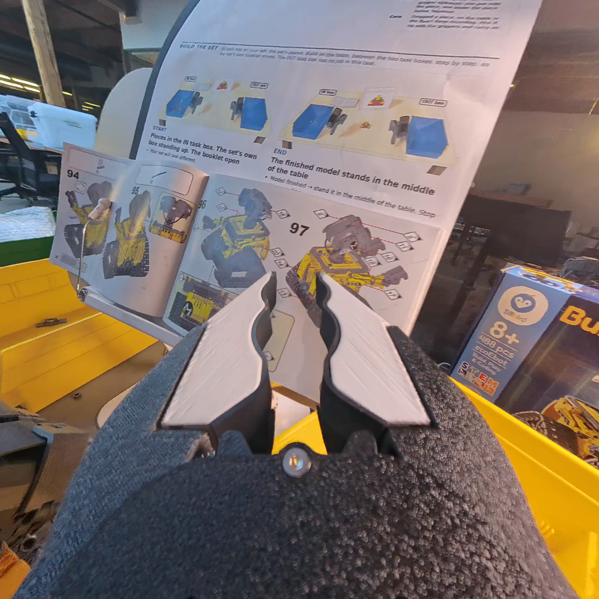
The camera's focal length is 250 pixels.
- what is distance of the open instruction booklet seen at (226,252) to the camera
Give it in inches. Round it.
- Roughly 7 in.
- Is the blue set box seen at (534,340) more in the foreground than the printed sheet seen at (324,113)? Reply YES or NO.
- NO.
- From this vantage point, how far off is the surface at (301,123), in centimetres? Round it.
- Roughly 19 cm.
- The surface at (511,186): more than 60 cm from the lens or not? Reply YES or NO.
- YES.
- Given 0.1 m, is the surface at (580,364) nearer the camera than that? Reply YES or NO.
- NO.
